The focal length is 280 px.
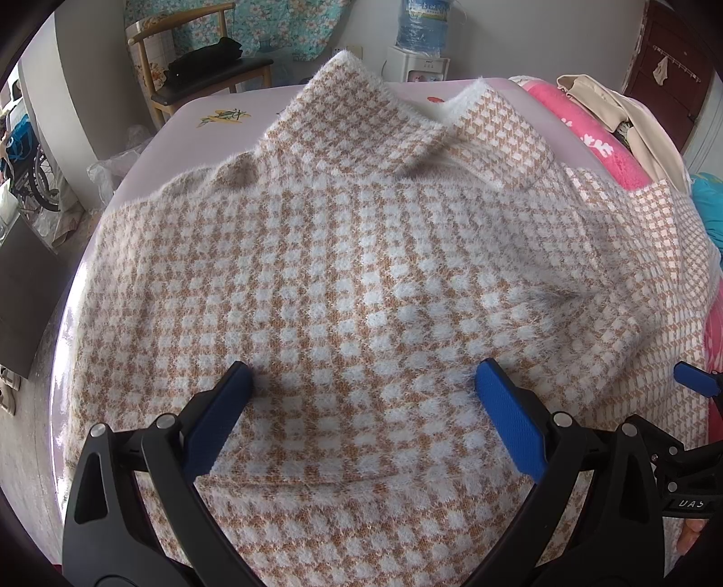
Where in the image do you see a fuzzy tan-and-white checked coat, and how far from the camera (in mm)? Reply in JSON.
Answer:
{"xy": [353, 271], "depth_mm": 135}

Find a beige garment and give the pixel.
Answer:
(646, 125)

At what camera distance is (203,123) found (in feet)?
0.835

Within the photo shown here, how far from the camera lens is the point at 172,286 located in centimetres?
12.6

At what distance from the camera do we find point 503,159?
0.205 metres

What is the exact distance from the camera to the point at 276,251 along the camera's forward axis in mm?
141

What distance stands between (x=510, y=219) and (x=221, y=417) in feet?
0.607

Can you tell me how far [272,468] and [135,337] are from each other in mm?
100

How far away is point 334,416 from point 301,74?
62.89 inches

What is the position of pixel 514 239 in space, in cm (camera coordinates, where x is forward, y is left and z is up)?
(14.9, -9.2, 2.9)

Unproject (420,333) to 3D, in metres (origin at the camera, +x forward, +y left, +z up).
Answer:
(0.121, -0.026, -0.020)

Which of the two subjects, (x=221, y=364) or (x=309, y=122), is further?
(x=309, y=122)

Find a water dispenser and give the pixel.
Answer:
(420, 50)

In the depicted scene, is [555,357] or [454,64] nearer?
[555,357]

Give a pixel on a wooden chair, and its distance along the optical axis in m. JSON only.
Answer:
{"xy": [202, 81], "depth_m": 0.581}

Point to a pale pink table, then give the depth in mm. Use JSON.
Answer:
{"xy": [190, 113], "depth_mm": 275}

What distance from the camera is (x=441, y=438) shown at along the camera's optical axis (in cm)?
9.5

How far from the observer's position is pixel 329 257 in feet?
0.457

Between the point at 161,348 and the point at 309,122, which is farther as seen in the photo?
the point at 309,122

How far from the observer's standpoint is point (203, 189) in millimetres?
162

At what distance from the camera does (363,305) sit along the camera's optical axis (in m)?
0.127

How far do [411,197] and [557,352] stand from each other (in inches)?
4.67
